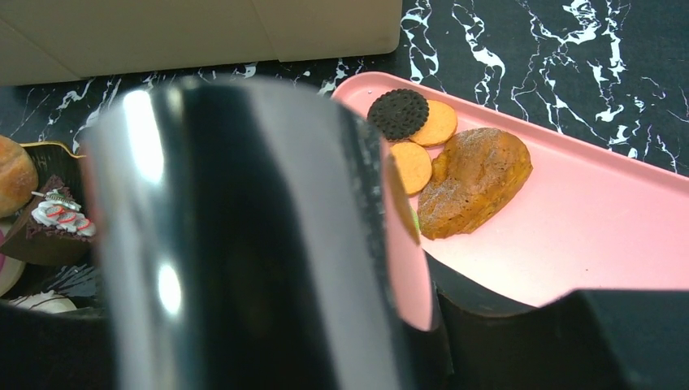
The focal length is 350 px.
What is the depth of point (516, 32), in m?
0.305
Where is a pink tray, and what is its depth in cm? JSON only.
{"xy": [587, 231], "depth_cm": 24.0}
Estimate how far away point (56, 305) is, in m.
0.244
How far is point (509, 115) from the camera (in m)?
0.264
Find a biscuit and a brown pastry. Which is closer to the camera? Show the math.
Biscuit: pixel (439, 129), depth ≈ 27.0 cm
Brown pastry: pixel (482, 166), depth ≈ 24.2 cm
Depths: 24.2 < 27.0
Closer: brown pastry
